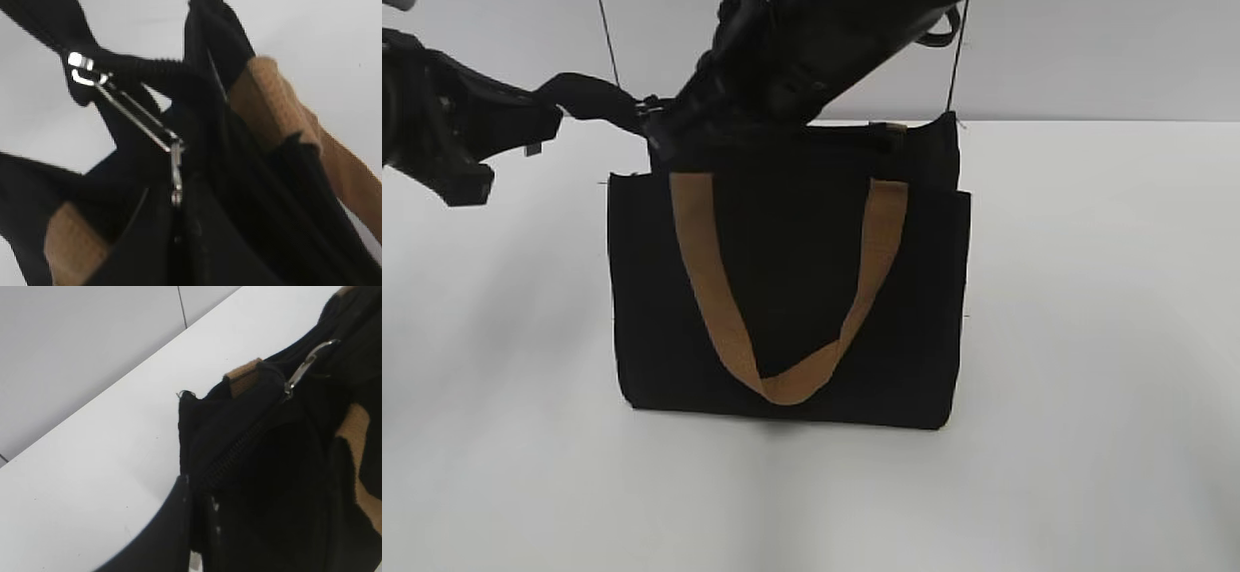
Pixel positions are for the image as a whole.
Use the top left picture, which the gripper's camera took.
Q: For the point at (x=357, y=46) and the tan handles near (x=364, y=189), which is farther from the camera?
Options: the tan handles near (x=364, y=189) | the point at (x=357, y=46)
A: the point at (x=357, y=46)
Q: For the point at (x=45, y=132) and the point at (x=165, y=211), which is farther from the camera?
Options: the point at (x=45, y=132) | the point at (x=165, y=211)
A: the point at (x=45, y=132)
Q: For the point at (x=238, y=241) and the point at (x=297, y=7), which is farther from the camera?
Options: the point at (x=297, y=7) | the point at (x=238, y=241)
A: the point at (x=297, y=7)
Q: For the point at (x=227, y=253) and the point at (x=251, y=109), which is farther from the camera?
Options: the point at (x=251, y=109) | the point at (x=227, y=253)
A: the point at (x=251, y=109)
Q: Measure the straight-line distance from the tan handles near (x=364, y=189) to the point at (x=227, y=253).
Options: 28.6 centimetres | 20.3 centimetres | 40.3 centimetres
A: 20.3 centimetres
Q: How far is the point at (x=357, y=46) from the point at (x=251, y=109)?
Options: 11.3 centimetres | 2.6 centimetres | 23.7 centimetres | 5.4 centimetres
A: 23.7 centimetres
